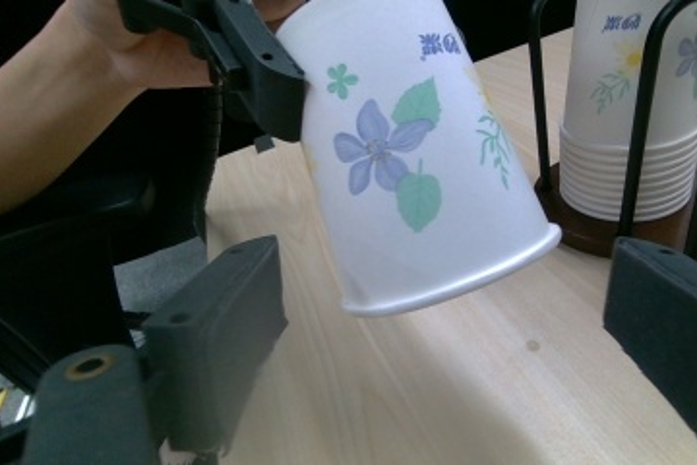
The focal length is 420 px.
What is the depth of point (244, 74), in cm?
11.8
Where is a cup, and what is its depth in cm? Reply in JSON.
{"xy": [436, 223], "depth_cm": 10.6}
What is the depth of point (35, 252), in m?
0.32
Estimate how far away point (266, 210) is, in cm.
35.5
